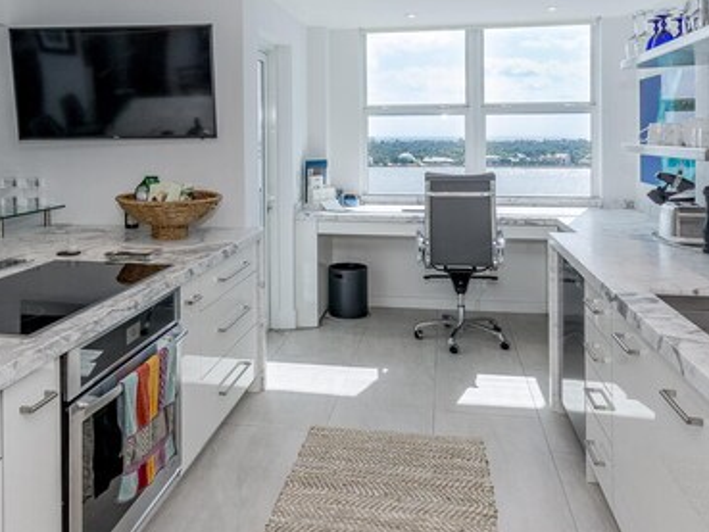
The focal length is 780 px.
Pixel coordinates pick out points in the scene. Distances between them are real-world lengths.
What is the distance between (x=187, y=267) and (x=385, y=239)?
3.71m

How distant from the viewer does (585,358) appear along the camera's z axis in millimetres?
3150

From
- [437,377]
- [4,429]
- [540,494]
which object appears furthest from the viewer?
[437,377]

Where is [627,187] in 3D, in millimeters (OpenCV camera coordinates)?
(2075, -597, 6185)

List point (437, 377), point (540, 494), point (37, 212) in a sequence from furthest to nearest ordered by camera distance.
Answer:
1. point (437, 377)
2. point (37, 212)
3. point (540, 494)

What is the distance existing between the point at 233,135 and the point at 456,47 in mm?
2787

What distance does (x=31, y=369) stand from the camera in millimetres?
1694

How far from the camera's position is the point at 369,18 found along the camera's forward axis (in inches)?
230

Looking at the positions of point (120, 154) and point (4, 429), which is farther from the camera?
point (120, 154)

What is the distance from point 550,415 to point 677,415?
6.92ft

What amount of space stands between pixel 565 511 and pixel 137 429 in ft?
5.21

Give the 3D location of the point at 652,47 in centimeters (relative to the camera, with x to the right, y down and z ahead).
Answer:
(131, -97, 361)

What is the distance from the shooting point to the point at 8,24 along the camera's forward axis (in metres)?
4.34

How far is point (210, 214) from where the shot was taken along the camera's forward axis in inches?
164

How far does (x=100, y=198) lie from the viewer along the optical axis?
438cm

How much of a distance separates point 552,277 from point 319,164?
2631 millimetres

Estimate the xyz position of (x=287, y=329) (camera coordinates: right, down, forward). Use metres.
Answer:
(-0.49, 0.46, 5.66)

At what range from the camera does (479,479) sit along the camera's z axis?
316 cm

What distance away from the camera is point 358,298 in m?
6.14

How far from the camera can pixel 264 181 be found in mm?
5535

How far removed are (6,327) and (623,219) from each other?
3.89m

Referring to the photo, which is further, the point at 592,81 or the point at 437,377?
the point at 592,81

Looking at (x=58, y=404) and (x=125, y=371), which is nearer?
(x=58, y=404)
